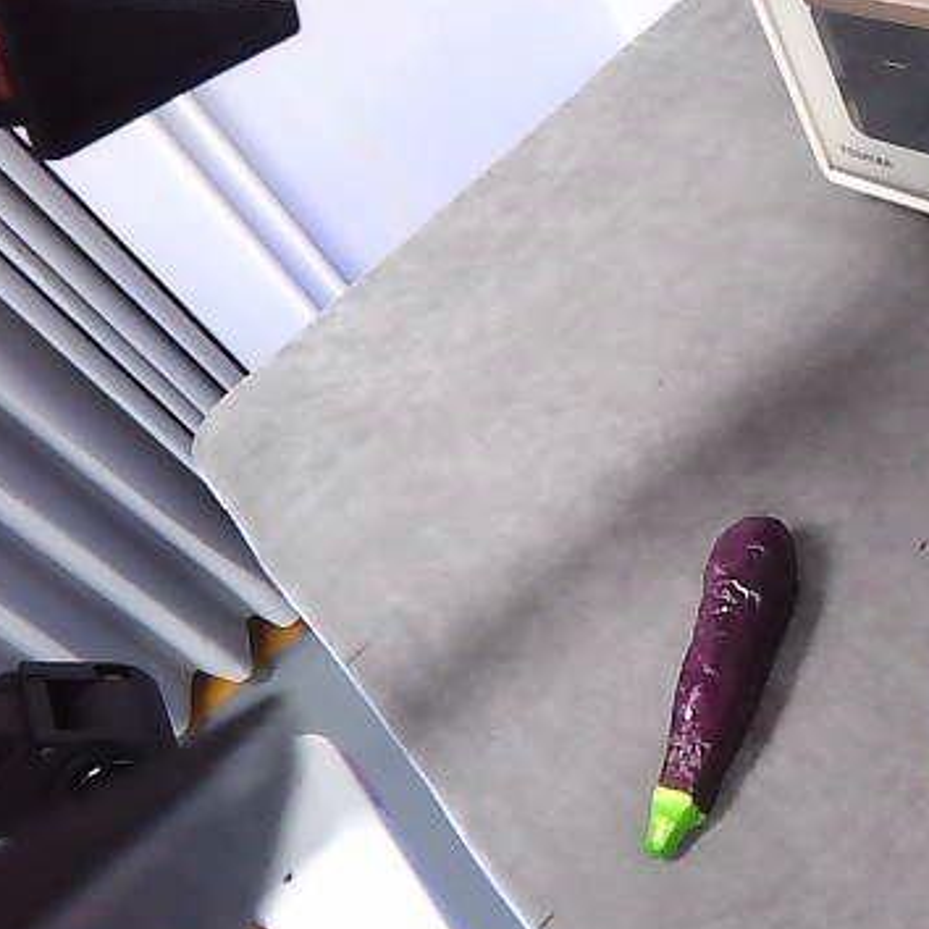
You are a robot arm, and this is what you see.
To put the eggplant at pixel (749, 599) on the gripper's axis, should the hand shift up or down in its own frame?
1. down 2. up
1

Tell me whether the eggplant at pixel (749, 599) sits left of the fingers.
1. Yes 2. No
2

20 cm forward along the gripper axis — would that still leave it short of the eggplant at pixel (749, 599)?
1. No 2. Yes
2

